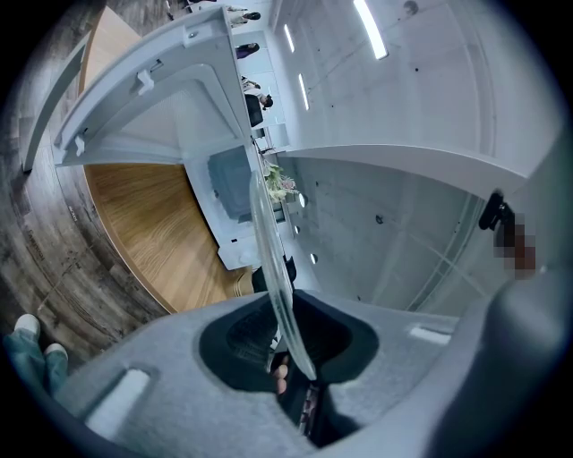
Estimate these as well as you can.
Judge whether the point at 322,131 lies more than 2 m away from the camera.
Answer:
Yes
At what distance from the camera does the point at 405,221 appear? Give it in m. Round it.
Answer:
2.0
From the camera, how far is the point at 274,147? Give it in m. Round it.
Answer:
4.4
